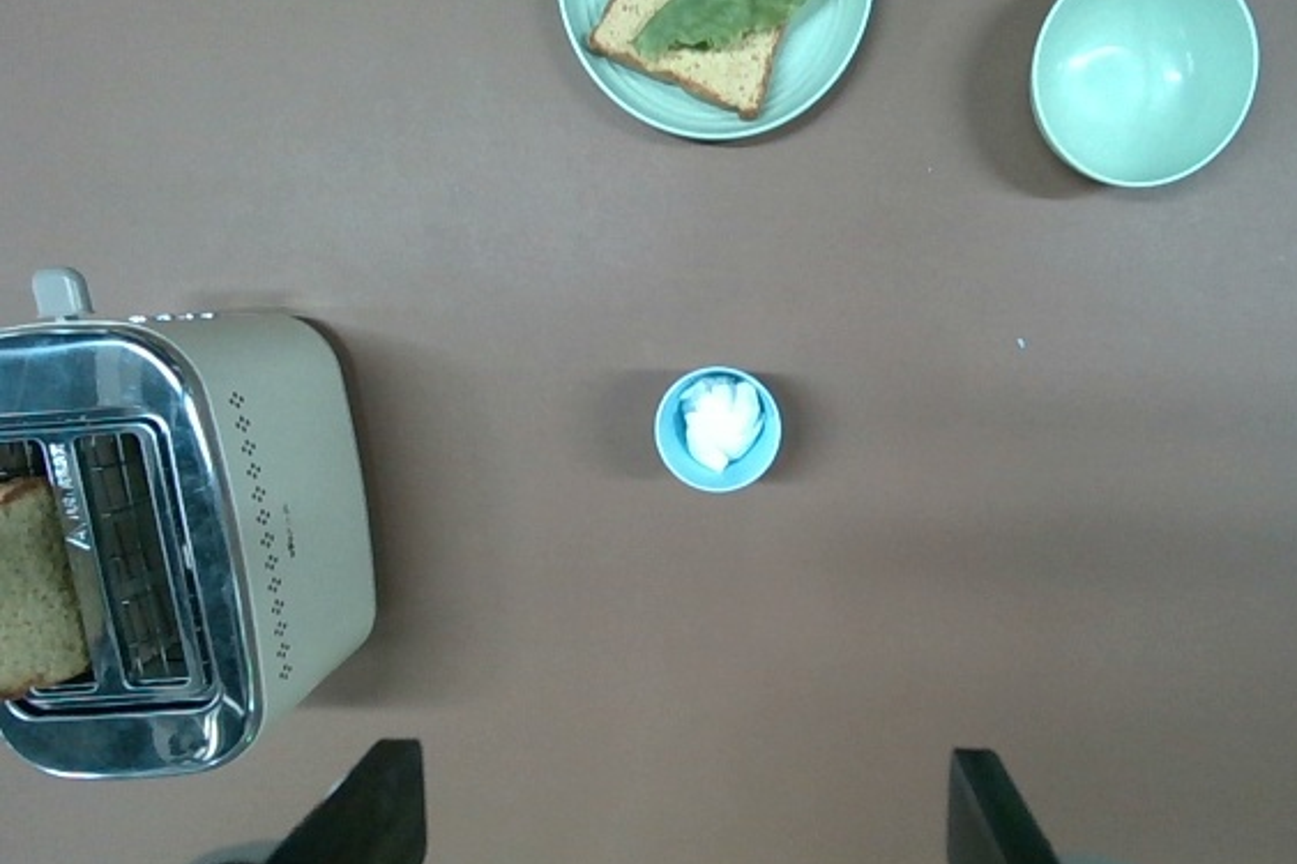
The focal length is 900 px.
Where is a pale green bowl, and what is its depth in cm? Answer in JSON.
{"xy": [1143, 74], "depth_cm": 56.9}
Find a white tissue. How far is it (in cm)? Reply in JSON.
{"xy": [719, 404], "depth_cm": 58.3}
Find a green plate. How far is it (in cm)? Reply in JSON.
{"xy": [825, 33], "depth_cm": 57.0}
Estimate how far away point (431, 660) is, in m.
0.663
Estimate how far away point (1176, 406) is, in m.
0.619
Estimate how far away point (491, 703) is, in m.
0.669
